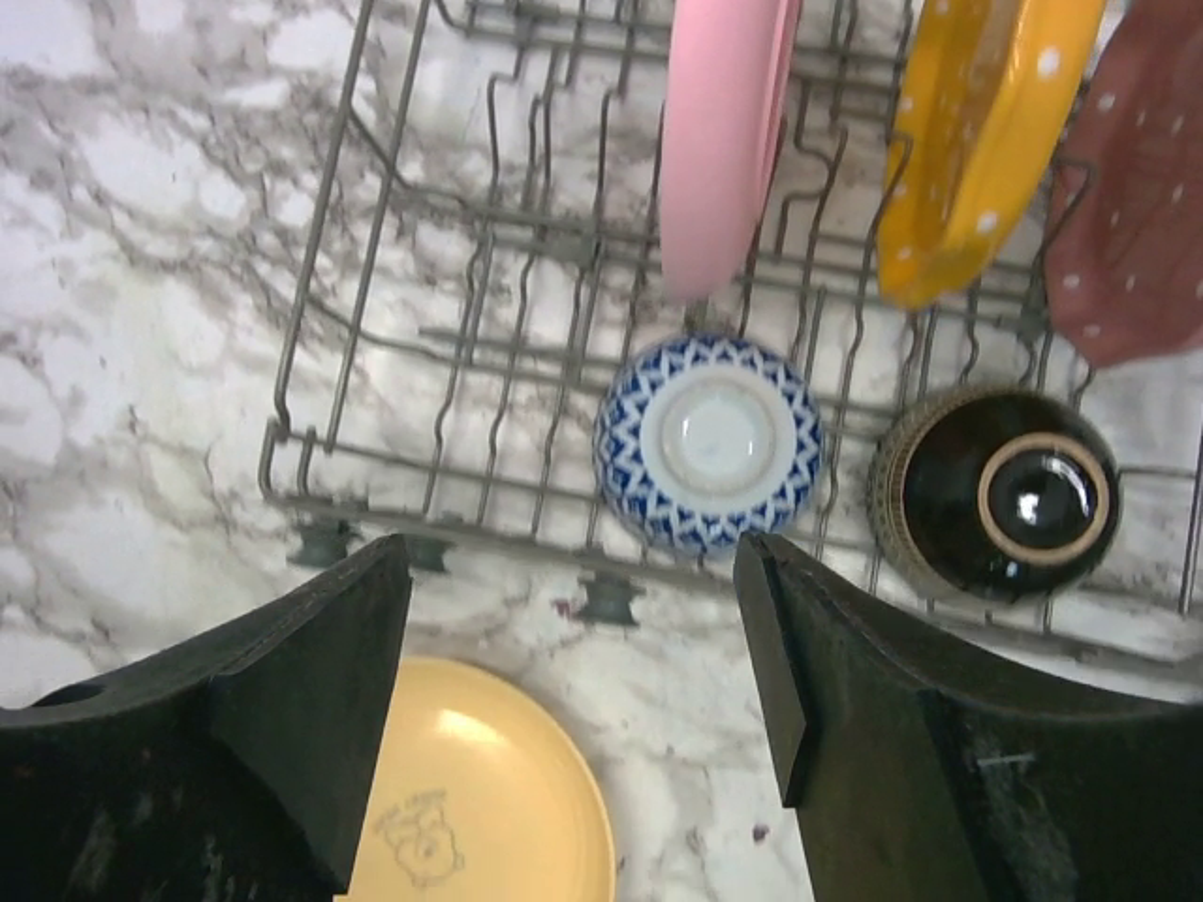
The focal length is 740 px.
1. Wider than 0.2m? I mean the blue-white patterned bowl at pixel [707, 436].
no
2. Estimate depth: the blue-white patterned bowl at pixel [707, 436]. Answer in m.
About 0.323m.
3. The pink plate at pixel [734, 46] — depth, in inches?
I'd say 8.7in.
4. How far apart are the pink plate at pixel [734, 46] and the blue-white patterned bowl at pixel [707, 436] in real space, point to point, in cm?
They're about 15.4cm apart.
